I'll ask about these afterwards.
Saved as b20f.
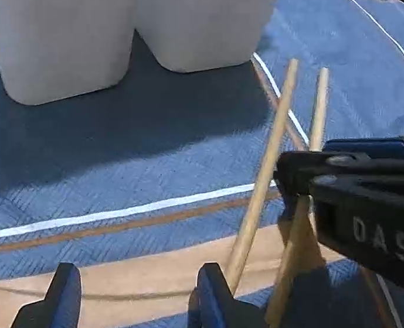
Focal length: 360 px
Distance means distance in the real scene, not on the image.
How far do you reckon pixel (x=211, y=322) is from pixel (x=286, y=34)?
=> 22.1 cm.
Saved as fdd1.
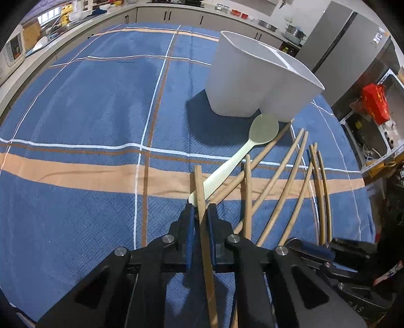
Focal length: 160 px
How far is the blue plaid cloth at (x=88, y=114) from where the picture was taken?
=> 14.1 cm.
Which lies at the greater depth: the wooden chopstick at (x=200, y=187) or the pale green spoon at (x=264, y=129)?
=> The pale green spoon.
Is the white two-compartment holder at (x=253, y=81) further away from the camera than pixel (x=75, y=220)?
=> Yes.
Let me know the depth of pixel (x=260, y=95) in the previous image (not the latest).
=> 20.3 cm.
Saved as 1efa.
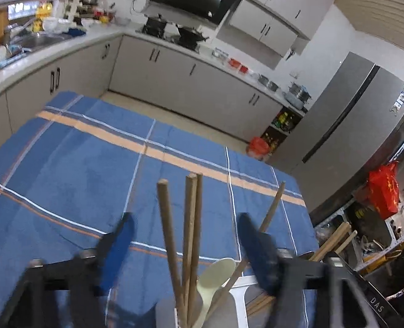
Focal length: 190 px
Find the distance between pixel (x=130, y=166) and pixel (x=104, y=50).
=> 146.0 cm.
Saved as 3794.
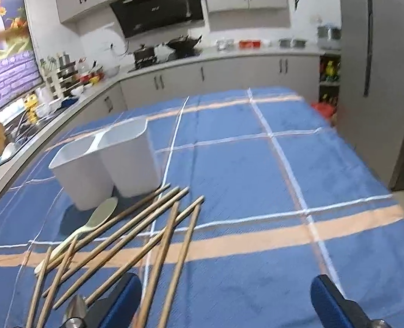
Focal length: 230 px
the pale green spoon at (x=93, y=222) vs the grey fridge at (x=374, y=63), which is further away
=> The grey fridge.
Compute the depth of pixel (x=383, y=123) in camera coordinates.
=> 119.1 cm.
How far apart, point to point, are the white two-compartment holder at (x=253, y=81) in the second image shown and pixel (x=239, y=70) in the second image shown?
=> 2.1 cm.
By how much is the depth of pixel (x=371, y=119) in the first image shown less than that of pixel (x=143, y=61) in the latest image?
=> 204.2 cm.
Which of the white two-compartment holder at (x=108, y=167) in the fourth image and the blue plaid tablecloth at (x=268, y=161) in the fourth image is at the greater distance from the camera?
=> The blue plaid tablecloth.
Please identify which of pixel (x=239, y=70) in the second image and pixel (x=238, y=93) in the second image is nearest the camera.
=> Pixel (x=239, y=70) in the second image.
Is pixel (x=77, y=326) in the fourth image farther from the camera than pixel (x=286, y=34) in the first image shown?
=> No.
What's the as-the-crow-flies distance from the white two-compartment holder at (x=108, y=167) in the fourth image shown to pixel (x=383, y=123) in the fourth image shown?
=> 161.3 cm.
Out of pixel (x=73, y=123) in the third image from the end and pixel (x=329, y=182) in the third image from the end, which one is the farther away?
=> Pixel (x=329, y=182) in the third image from the end.
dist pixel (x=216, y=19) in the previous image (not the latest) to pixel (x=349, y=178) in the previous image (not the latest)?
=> 211.4 cm.
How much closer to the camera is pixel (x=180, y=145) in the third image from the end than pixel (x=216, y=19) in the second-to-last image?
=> 159.4 cm.
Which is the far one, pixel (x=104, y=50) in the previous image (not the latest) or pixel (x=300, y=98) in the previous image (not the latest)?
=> Pixel (x=300, y=98) in the previous image (not the latest).
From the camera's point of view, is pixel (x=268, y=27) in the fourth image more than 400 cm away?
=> No.
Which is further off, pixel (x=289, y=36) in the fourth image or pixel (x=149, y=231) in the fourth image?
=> Pixel (x=289, y=36) in the fourth image.
